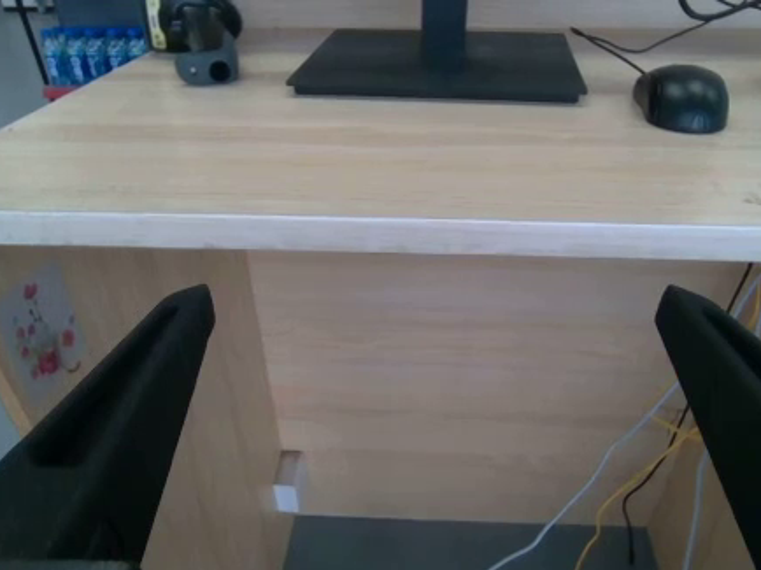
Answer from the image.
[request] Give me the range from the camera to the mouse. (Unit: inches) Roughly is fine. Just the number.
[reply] 15
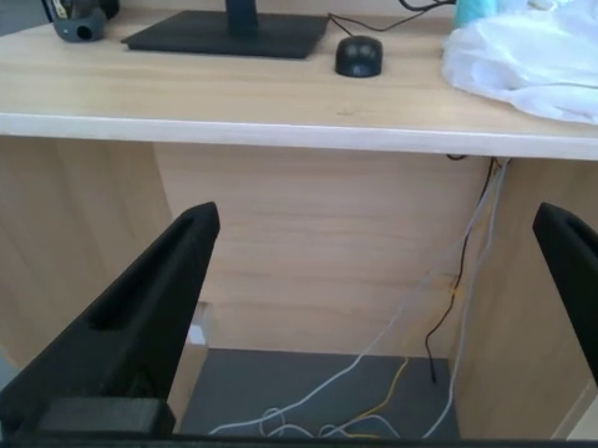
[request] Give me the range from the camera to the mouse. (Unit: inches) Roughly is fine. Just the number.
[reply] 17
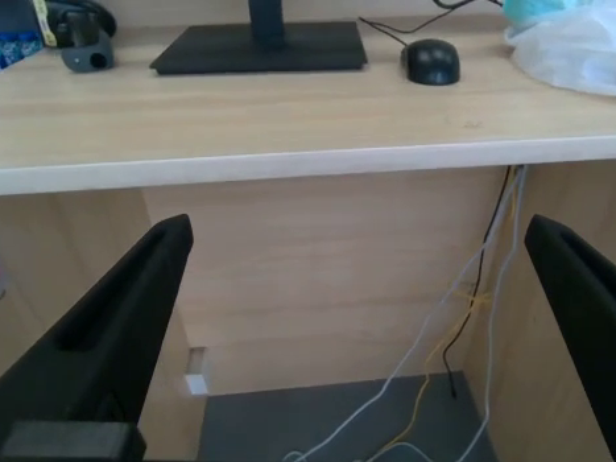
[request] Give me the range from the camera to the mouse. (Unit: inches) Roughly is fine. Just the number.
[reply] 16
